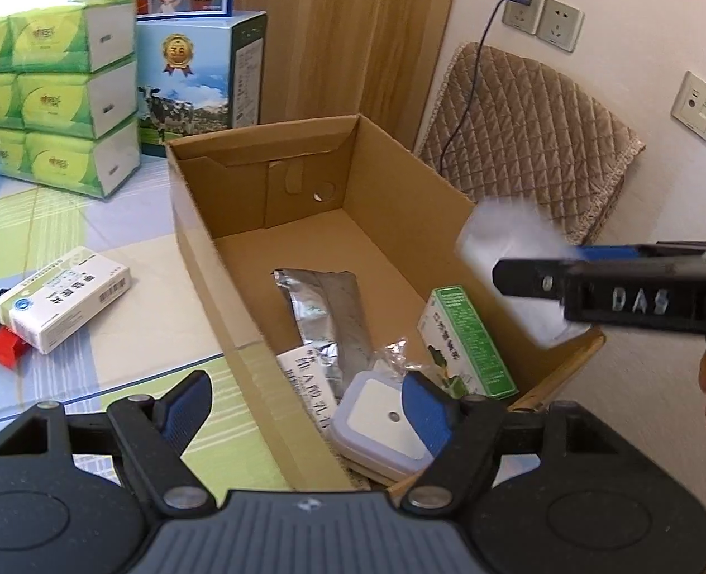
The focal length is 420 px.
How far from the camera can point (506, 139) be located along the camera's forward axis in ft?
2.312

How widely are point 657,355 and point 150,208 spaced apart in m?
0.859

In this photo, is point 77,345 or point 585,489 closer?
point 585,489

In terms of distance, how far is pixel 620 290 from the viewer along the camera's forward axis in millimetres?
115

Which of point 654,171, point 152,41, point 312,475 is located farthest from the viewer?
point 654,171

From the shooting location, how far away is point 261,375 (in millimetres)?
228

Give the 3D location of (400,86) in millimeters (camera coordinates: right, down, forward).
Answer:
(111, -434, 832)

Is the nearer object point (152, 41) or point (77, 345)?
point (77, 345)

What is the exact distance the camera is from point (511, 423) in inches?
3.58

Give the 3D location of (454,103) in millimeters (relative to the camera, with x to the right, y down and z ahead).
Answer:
(211, -364, 762)

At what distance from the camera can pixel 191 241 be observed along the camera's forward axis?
31.8 cm

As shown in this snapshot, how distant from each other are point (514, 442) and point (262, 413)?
0.684ft

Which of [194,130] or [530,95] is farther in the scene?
[530,95]

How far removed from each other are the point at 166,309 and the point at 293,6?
0.536 m

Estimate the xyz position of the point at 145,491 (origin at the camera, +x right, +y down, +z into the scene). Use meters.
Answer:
(-0.035, 0.036, 0.060)

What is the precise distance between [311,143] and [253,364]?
0.855 feet

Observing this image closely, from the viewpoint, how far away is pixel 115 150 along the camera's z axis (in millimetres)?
429

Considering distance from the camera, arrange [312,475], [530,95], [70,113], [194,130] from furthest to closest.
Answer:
[530,95], [194,130], [70,113], [312,475]

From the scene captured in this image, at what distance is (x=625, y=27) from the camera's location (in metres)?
0.478

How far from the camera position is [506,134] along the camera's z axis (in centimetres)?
70.1

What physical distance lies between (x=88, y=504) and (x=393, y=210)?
407mm

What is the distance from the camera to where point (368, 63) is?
74.3 centimetres

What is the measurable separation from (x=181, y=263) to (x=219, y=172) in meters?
0.103
